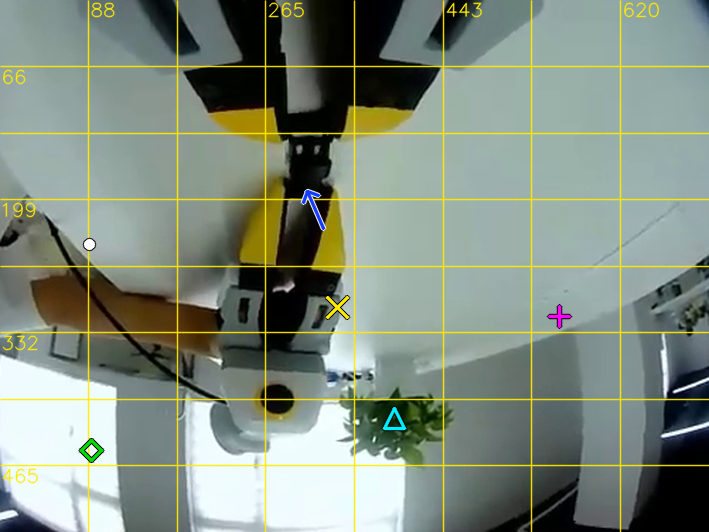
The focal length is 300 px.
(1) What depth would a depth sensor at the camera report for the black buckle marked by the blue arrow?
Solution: 15.0cm
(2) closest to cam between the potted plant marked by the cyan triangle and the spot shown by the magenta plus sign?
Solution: the spot shown by the magenta plus sign
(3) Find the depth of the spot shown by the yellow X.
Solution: 19.8cm
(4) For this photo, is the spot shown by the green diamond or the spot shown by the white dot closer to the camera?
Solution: the spot shown by the white dot
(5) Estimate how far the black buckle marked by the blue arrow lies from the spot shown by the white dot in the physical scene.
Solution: 20.0cm
